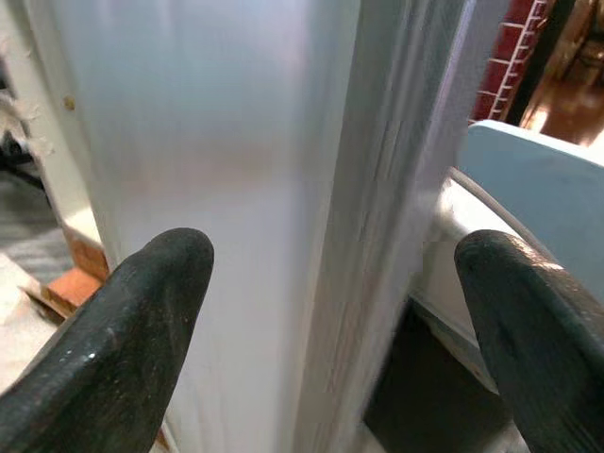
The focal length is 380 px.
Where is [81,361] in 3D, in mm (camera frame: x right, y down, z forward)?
(-31, 20, 54)

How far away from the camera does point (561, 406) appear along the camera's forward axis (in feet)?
0.21

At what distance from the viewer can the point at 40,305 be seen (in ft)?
3.06

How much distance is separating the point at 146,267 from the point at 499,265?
7.3 centimetres

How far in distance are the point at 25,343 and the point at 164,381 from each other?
1.02m

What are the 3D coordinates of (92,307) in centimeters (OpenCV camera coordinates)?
(-3.5, 1.4, 6.3)

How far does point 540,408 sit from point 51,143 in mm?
916

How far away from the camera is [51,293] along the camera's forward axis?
0.91 metres

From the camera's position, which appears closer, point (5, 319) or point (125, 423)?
point (125, 423)

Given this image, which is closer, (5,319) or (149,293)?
(149,293)

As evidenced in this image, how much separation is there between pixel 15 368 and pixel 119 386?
3.311ft

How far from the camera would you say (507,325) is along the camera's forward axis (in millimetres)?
79

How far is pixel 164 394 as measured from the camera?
7.3cm

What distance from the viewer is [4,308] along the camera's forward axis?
92.6 centimetres

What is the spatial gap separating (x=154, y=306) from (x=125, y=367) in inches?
0.43

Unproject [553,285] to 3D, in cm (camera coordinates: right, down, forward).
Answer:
(4.6, 1.2, 6.9)

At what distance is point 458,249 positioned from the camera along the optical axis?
0.325 ft

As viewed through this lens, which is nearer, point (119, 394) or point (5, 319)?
point (119, 394)

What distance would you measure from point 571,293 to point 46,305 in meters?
1.10

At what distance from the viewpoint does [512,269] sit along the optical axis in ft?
0.25

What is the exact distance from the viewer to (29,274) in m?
1.00
